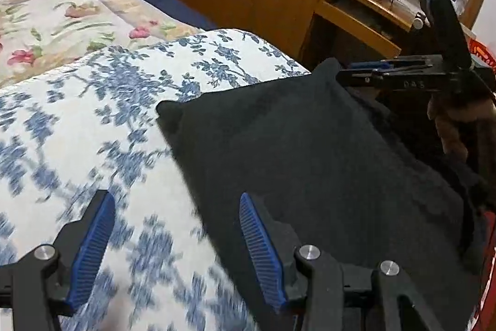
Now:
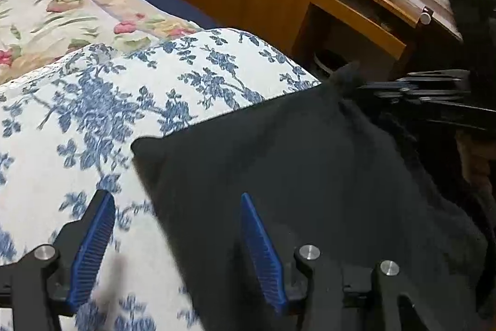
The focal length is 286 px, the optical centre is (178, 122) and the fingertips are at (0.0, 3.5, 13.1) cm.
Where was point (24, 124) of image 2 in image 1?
[66, 94]
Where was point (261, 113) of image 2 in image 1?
[258, 89]
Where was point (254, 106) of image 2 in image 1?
[253, 85]
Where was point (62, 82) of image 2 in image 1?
[96, 65]
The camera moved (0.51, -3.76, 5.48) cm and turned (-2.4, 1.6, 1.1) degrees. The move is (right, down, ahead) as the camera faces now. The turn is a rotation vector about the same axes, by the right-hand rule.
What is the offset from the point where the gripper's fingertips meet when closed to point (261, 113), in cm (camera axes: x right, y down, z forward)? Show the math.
In image 1: (258, 89)
Lens distortion: small
Without the rotation = (258, 89) rotated by (2.4, -1.6, -1.1) degrees = (249, 76)
Disparity in y = 76 − 113 = -37 px
Pixels from centre = 76 − 122 = -46 px
Depth = (focal length × move down − pixels from centre × move ahead) / disparity = (286 × (-3.76) − (-46) × 5.48) / (-37) = (-1075.36 − (-252.08)) / (-37) = -823.28 / (-37) = 22.3 cm
Right of the camera ≈ 6.8 cm
Down from the camera ≈ -0.8 cm
From the fingertips = (right, down, depth) − fingertips = (6.8, -0.8, 22.3) − (0.0, 3.5, 13.1) = (6.8, -4.3, 9.2) cm
Would the fingertips close on that exact spot? no
